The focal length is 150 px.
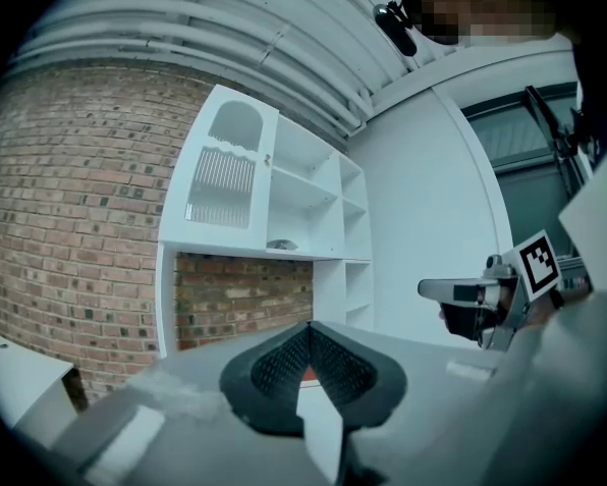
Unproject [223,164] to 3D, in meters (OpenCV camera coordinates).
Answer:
(-0.251, -0.246, 0.420)

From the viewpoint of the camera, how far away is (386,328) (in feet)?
3.340

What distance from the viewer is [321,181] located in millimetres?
890

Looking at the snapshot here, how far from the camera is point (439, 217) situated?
2.684ft

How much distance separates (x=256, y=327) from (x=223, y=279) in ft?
0.986

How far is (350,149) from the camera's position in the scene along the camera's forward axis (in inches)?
58.30

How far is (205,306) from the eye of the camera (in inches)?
23.32

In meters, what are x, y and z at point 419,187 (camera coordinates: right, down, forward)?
(0.847, -0.403, 0.934)

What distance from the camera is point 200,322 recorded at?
565 millimetres

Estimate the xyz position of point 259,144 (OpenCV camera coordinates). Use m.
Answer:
(-0.165, -0.369, 0.503)

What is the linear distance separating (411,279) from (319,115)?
65.63 inches

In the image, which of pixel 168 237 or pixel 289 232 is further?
pixel 289 232

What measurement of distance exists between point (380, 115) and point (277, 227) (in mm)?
1554

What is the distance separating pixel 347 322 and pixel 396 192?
104.9cm

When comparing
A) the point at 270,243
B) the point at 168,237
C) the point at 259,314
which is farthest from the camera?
the point at 259,314

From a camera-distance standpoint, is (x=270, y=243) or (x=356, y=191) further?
(x=356, y=191)

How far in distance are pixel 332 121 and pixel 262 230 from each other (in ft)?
4.415

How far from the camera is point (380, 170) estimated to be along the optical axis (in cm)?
119.6

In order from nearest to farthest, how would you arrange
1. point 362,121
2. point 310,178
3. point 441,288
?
point 441,288, point 310,178, point 362,121

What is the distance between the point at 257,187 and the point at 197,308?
0.572 m

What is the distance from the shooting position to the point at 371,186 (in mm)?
1266

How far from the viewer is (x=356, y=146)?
1416 millimetres
